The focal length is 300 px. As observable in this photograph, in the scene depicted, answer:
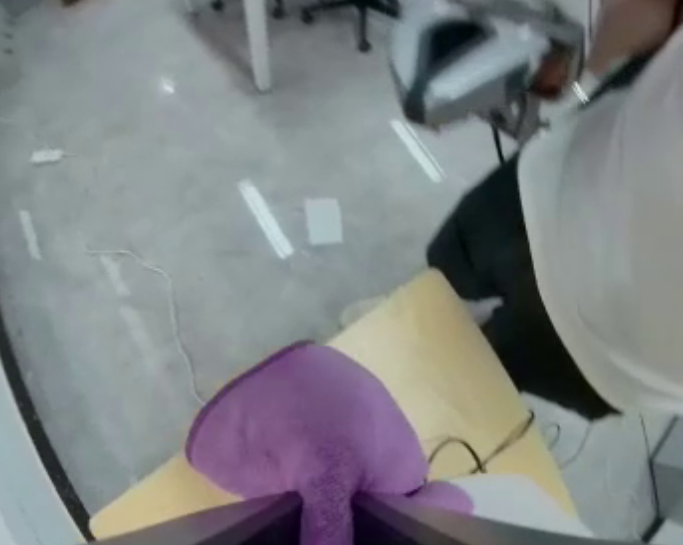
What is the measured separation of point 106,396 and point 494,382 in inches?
50.21

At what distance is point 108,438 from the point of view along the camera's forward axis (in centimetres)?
84.5

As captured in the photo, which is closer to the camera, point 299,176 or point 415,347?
point 415,347

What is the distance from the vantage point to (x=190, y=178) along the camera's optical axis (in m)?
1.172

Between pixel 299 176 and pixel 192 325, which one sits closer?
pixel 192 325

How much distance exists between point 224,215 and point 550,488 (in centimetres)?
125.7

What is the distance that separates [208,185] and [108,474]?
124.3 centimetres

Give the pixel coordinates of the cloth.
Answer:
(299,416)

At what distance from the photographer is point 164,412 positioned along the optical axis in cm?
91.1

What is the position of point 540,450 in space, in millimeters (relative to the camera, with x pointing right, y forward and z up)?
(307, 354, -249)

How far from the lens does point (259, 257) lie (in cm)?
112.0

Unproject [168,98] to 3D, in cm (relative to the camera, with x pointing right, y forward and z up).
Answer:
(-79.3, 127.0, 87.3)

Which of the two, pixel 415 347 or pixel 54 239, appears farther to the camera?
pixel 54 239

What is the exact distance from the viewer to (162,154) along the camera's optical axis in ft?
3.893

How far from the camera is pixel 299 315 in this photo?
1.080m

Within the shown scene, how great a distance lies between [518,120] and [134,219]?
131.3 centimetres

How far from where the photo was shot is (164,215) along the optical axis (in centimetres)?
111.5

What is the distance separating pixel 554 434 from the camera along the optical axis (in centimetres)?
111.7
